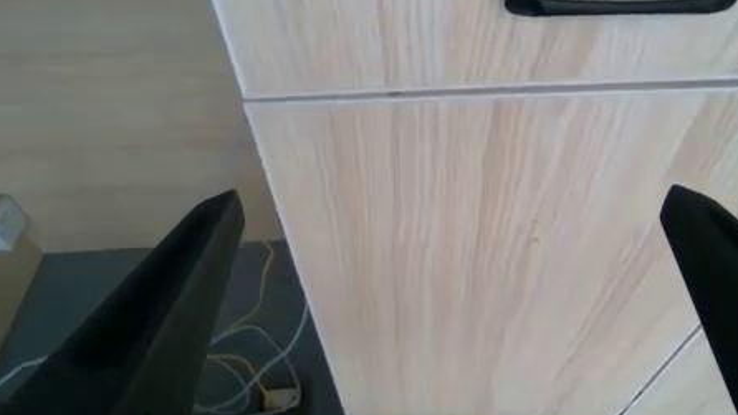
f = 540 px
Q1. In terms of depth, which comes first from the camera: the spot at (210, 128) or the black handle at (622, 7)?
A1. The black handle at (622, 7) is closer to the camera.

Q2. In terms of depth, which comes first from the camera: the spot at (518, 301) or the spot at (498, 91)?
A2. The spot at (498, 91) is closer to the camera.

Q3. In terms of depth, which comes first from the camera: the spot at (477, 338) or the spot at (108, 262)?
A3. The spot at (477, 338) is closer to the camera.

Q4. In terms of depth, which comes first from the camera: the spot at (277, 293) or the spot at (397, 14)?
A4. The spot at (397, 14) is closer to the camera.

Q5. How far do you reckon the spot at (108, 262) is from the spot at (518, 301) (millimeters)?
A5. Just about 1105 mm.

